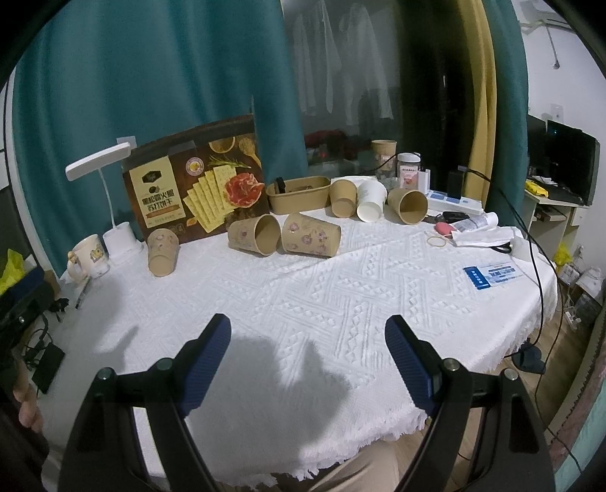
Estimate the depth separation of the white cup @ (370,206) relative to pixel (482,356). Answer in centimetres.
27.1
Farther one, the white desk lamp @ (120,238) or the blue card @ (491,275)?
white desk lamp
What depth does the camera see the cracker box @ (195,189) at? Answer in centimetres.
46.4
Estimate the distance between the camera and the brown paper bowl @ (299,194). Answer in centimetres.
55.0
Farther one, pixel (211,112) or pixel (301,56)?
pixel (301,56)
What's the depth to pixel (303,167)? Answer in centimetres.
62.5
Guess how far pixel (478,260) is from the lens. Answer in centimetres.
32.4
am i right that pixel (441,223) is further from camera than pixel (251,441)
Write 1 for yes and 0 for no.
1
